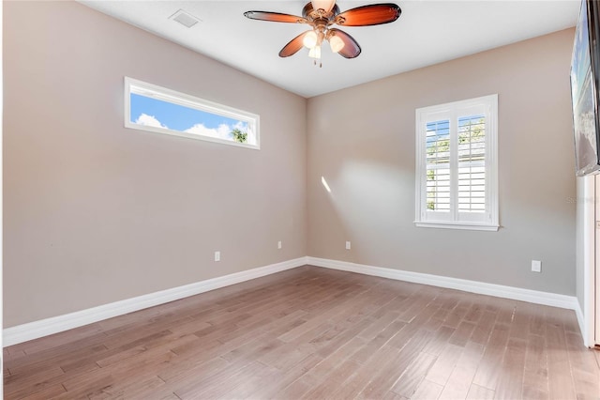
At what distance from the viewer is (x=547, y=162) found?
3.50m

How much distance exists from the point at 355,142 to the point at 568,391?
12.3ft

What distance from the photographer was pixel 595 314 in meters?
2.55

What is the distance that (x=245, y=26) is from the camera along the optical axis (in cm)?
335

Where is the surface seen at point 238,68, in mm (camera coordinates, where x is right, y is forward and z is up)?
(-830, 4352, 1780)

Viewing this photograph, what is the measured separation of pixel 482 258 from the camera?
3.90 meters

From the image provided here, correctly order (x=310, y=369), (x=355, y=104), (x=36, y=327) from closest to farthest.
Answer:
1. (x=310, y=369)
2. (x=36, y=327)
3. (x=355, y=104)

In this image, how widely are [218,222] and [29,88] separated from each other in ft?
7.46

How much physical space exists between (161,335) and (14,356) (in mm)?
1033

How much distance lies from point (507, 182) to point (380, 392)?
2.91 metres

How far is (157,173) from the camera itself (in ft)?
11.6

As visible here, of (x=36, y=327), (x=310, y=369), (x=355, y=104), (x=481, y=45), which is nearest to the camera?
(x=310, y=369)

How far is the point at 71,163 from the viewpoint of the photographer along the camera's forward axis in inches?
116

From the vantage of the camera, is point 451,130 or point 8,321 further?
point 451,130

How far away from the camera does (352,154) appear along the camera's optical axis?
16.6ft

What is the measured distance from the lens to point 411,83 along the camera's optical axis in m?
4.46

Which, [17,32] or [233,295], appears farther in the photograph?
[233,295]

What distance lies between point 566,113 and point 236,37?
143 inches

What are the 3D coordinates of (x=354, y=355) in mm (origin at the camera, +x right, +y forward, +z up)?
(421, 2473, -1191)

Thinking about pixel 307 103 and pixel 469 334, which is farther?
pixel 307 103

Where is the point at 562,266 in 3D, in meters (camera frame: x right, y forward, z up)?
(2.79, 3.43, -0.70)

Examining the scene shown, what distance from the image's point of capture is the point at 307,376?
2.21m

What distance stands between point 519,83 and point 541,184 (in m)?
1.17
